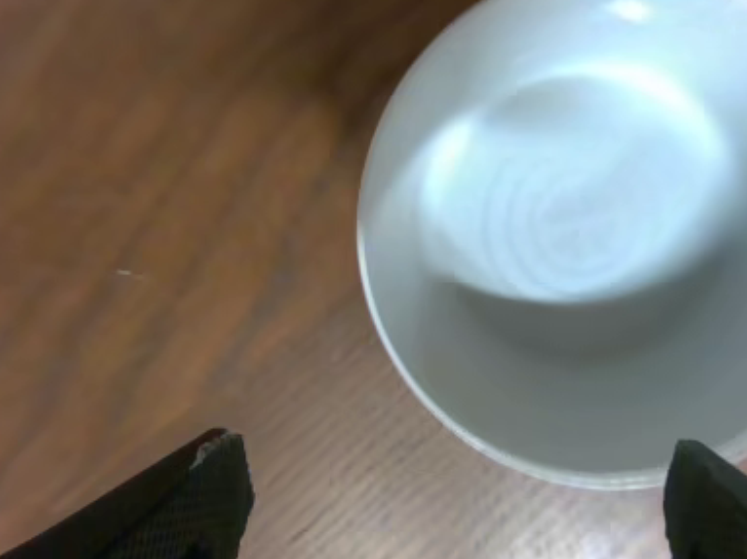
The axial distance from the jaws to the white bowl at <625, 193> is 10.3 centimetres.
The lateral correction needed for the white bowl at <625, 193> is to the right.
